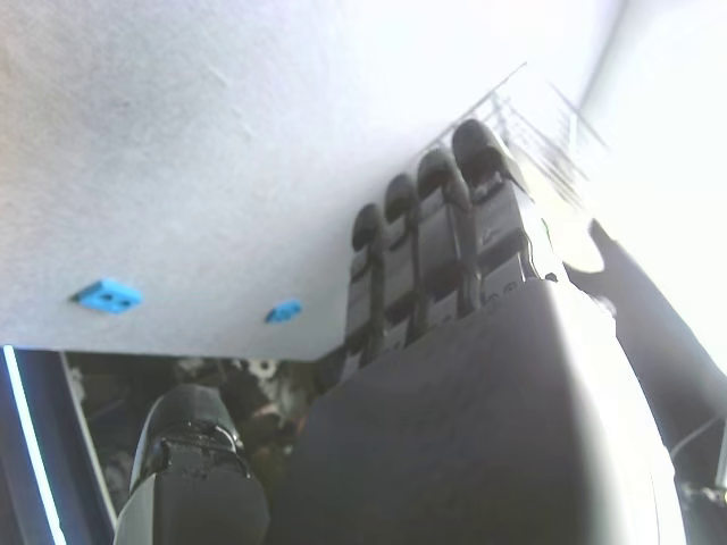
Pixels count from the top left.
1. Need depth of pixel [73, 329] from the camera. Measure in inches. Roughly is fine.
13in
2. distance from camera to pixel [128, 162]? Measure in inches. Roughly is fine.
8in
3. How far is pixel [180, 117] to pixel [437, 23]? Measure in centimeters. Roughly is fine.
17cm
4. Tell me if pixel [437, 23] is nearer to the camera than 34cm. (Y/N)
Y
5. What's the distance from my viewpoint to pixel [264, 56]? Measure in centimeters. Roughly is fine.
20cm
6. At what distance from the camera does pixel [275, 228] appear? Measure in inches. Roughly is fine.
14in
